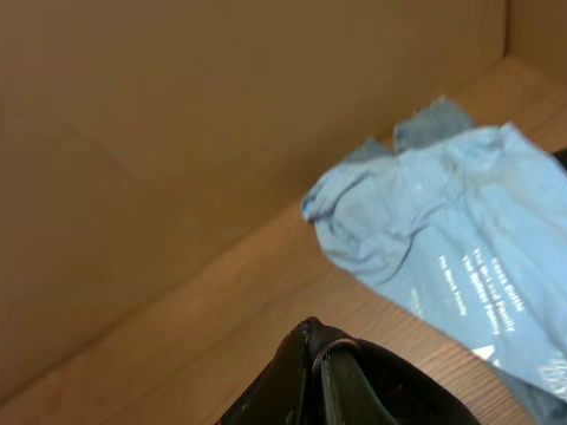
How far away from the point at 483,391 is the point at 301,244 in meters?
0.366

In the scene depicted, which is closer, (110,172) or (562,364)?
(562,364)

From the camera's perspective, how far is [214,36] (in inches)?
19.02

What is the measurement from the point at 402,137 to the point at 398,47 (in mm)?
157

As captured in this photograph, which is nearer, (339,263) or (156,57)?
(156,57)

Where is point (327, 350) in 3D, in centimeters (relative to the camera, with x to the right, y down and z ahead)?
(0.9, 2.8, 7.8)

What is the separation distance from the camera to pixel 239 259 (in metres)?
0.752

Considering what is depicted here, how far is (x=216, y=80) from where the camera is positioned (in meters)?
0.525

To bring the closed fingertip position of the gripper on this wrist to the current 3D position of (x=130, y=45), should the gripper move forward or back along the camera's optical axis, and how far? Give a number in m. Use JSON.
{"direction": "forward", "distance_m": 0.359}

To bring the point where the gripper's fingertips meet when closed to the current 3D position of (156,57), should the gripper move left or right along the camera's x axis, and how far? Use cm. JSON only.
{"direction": "left", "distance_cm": 16.0}

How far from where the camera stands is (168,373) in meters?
0.694

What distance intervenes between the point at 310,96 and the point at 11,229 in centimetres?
47.0

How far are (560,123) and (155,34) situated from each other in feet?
2.059

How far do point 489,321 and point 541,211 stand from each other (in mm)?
172

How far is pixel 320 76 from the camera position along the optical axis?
23.06 inches

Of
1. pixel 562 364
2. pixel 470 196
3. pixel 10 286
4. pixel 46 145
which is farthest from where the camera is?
pixel 10 286

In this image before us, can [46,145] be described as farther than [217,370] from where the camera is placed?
No

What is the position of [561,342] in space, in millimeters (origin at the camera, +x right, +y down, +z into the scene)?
(322, 152, 417)

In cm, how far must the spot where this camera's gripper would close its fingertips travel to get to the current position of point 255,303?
60.8

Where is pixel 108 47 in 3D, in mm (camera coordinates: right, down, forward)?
(-198, -187, 447)

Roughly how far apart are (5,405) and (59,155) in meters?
0.632

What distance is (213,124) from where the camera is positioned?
0.570 m

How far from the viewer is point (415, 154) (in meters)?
0.594

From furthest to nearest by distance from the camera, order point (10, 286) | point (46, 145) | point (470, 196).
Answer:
1. point (10, 286)
2. point (470, 196)
3. point (46, 145)

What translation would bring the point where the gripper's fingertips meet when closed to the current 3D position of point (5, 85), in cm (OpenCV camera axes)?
(-30.7, -17.2, 34.0)

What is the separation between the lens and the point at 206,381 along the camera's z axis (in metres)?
0.653

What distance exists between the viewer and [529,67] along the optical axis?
67.5 centimetres
